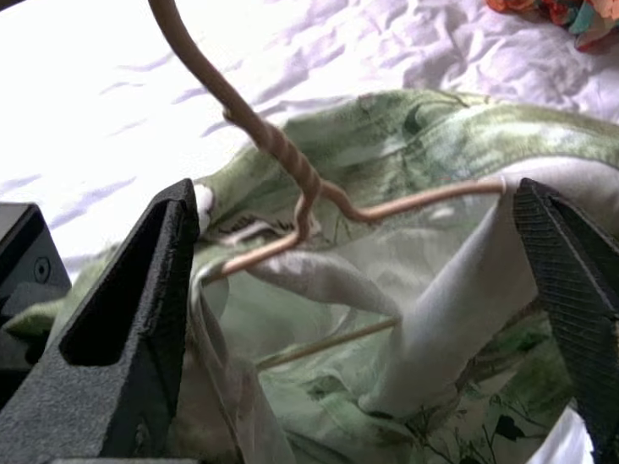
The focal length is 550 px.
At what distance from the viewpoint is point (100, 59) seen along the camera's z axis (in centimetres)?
69.8

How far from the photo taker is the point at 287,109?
0.701m

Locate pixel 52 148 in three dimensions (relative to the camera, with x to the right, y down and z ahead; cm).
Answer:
(-30.1, -9.8, 63.8)

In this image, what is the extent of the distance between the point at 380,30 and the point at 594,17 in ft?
0.945

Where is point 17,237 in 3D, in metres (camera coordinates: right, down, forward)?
(-0.106, 0.002, 0.198)

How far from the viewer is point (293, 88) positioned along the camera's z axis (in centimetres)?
70.8

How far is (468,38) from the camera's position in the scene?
2.537 ft

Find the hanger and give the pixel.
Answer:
(282, 154)

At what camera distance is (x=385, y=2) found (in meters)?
0.786

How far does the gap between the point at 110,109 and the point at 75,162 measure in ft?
0.272

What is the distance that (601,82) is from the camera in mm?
755

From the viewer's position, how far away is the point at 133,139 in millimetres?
653

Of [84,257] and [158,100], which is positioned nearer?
[84,257]

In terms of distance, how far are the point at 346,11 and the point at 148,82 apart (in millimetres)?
298

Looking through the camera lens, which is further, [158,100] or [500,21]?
[500,21]

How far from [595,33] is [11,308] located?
799mm

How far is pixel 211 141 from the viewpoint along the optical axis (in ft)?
2.173

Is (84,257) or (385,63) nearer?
(84,257)
